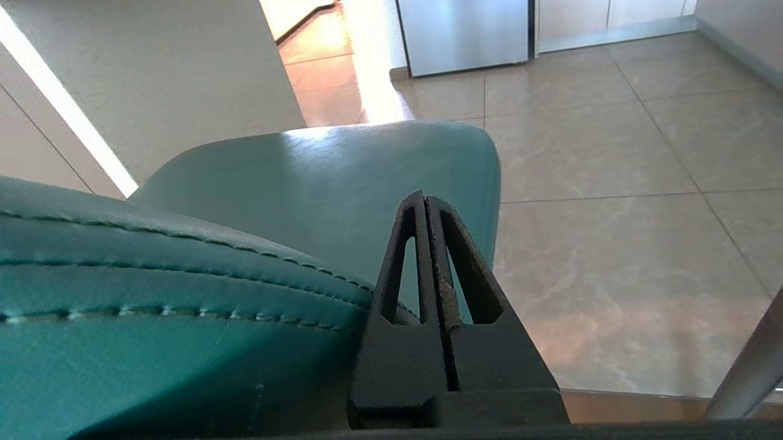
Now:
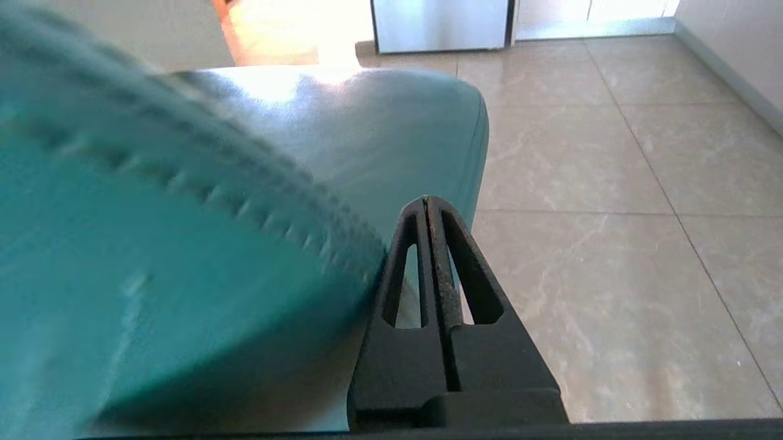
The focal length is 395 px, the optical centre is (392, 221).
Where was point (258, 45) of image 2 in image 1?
[302, 81]
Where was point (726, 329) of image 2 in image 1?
[752, 288]
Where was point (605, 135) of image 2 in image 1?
[629, 129]
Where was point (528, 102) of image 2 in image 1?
[553, 106]
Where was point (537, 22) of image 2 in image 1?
[558, 35]
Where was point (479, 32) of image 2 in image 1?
[503, 50]
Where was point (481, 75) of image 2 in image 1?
[508, 87]
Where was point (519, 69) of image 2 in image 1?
[543, 78]
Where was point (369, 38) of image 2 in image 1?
[402, 65]
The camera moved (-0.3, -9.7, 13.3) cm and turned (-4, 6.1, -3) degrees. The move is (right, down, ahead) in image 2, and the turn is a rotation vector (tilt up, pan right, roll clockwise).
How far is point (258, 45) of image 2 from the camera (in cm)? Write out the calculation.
Same point in image 1: (302, 81)
Lens distortion: small
With the camera's turn undone = (302, 81) rotated by (4, -6.1, 3) degrees = (262, 38)
Parallax in y = 38 - 45 = -7 px, too small to triangulate
Depth: about 218.0 cm
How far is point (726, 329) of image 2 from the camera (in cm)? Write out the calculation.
Same point in image 1: (752, 288)
Lens distortion: small
With the camera's turn undone = (752, 288) rotated by (4, -6.1, 3) degrees = (676, 271)
Parallax in y = 271 - 329 = -58 px
Pixels from centre = 271 - 221 = 50 px
Depth = (focal length * move down - pixels from centre * move ahead) / parallax = (395 * (-9.7) - 50 * 13.3) / (-58) = (-3831.5 - 665) / (-58) = -4496.5 / (-58) = 77.5 cm
